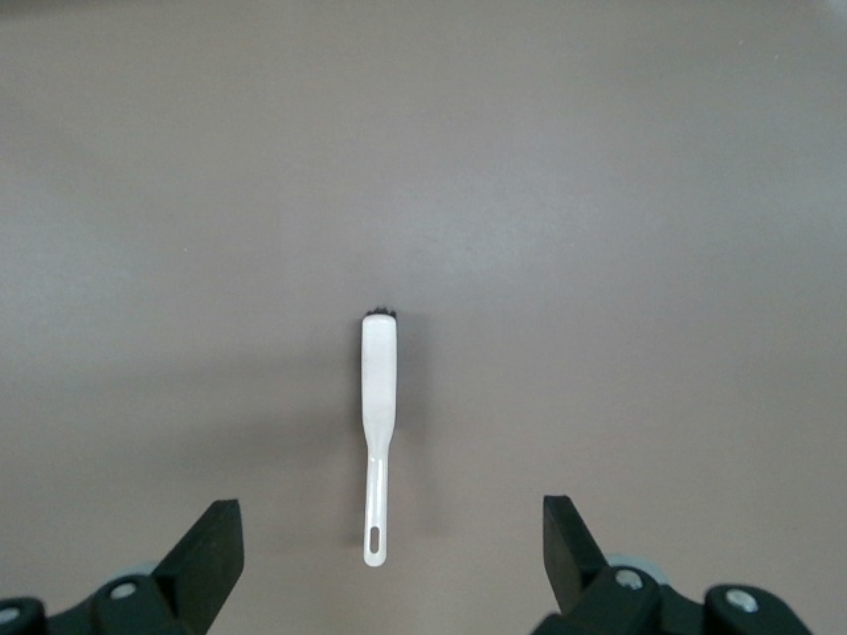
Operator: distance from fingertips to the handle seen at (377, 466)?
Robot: Around 439 mm
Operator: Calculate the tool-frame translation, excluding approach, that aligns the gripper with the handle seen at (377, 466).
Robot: 42 mm left, 157 mm down
